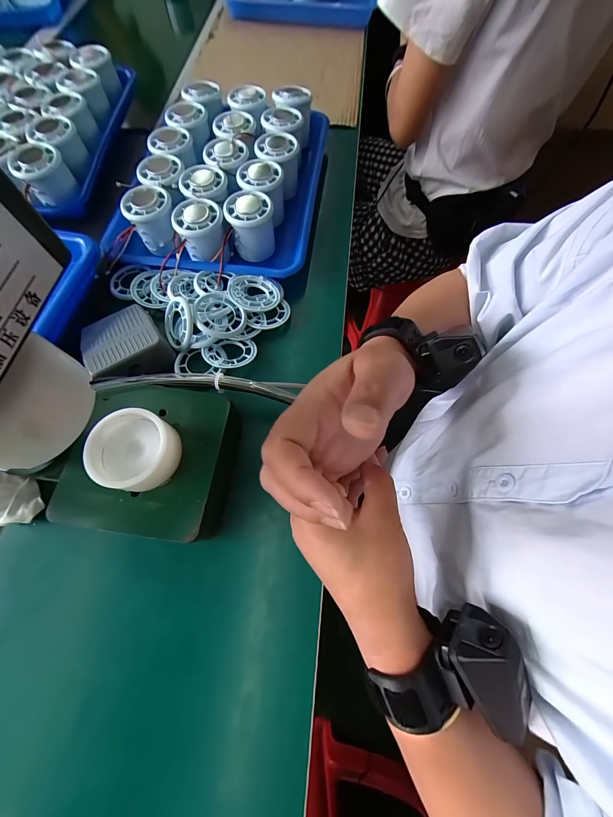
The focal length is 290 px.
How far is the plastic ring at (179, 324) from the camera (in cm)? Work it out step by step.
Edge pixels: (179, 296), (179, 351)
Actual size ≈ 6.0 cm
Size in pixels = 351 - 296 = 55 px
Distance = focal length · actual size / size in pixels = 290 · 6.0 / 55 = 31.6 cm
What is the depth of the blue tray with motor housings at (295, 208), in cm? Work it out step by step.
Edge pixels: (101, 251), (326, 142)
Actual size ≈ 32.5 cm
Size in pixels = √((326 - 101)² + (251 - 142)²) = 250 px
Distance = focal length · actual size / size in pixels = 290 · 32.5 / 250 = 37.7 cm
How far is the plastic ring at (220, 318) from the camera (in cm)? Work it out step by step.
Edge pixels: (194, 315), (246, 315)
Actual size ≈ 5.6 cm
Size in pixels = 246 - 194 = 52 px
Distance = focal length · actual size / size in pixels = 290 · 5.6 / 52 = 31.2 cm
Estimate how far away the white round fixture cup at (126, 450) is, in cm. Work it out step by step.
Edge pixels: (83, 449), (182, 449)
Actual size ≈ 7.8 cm
Size in pixels = 182 - 83 = 99 px
Distance = focal length · actual size / size in pixels = 290 · 7.8 / 99 = 22.8 cm
